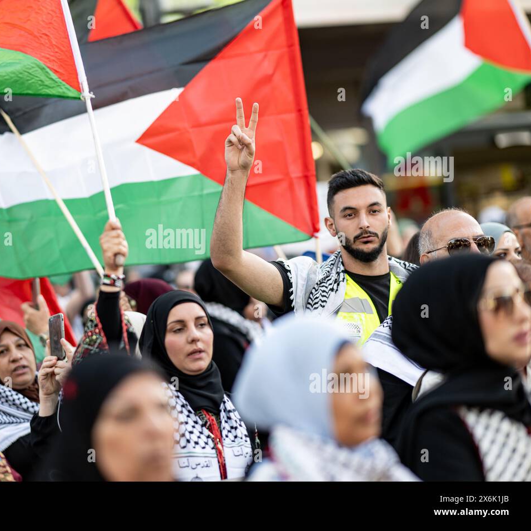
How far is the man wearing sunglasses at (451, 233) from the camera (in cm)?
384.4
